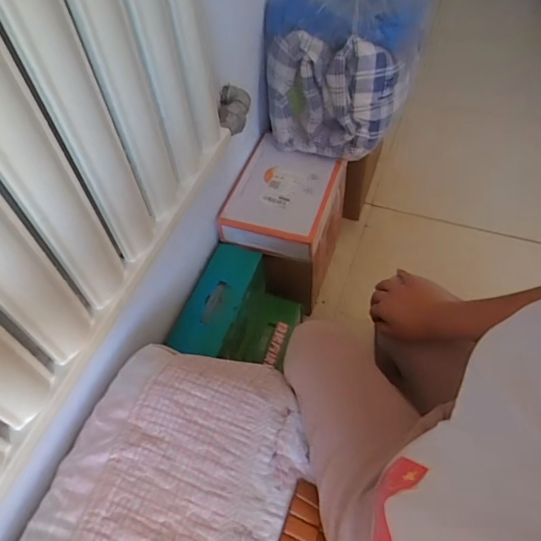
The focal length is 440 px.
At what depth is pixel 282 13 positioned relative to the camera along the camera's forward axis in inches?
36.88

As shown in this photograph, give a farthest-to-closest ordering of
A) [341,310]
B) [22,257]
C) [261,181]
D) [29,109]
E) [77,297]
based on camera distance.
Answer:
1. [341,310]
2. [261,181]
3. [77,297]
4. [22,257]
5. [29,109]

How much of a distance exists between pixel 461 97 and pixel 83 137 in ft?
6.200

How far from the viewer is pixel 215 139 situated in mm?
779

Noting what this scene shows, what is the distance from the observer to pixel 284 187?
1.054 meters

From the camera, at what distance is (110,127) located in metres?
0.534

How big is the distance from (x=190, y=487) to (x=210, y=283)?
18.00 inches

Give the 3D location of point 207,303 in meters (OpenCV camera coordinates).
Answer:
(-0.135, 0.069, 0.952)

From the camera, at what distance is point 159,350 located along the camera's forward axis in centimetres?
76.0

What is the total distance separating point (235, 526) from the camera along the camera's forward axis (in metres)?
0.589

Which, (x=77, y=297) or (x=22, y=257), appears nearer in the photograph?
(x=22, y=257)

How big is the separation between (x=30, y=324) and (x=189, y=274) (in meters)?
0.513

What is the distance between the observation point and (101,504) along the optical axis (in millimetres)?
596

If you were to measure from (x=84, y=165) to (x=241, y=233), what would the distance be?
0.517 metres

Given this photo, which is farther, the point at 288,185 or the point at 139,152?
the point at 288,185

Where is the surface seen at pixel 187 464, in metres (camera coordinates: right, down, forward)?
(-0.115, 0.266, 0.625)

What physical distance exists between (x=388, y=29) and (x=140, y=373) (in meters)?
0.841

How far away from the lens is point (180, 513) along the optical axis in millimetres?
594

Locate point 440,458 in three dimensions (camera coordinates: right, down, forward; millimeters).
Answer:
(118, 130, 327)

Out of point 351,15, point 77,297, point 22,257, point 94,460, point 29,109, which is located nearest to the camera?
point 29,109

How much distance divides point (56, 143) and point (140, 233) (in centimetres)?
21.3

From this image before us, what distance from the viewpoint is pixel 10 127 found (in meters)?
0.393

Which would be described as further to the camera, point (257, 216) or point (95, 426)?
point (257, 216)
